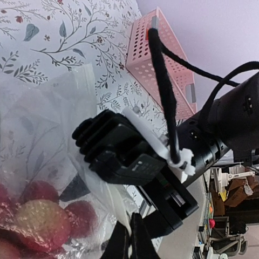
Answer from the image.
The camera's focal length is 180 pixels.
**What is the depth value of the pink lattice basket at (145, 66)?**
36.6 centimetres

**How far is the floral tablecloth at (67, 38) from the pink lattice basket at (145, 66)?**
17.5 centimetres

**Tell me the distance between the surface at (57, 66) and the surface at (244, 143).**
23.7 centimetres

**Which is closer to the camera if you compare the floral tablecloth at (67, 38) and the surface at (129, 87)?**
the floral tablecloth at (67, 38)

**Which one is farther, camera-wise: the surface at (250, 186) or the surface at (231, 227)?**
the surface at (250, 186)

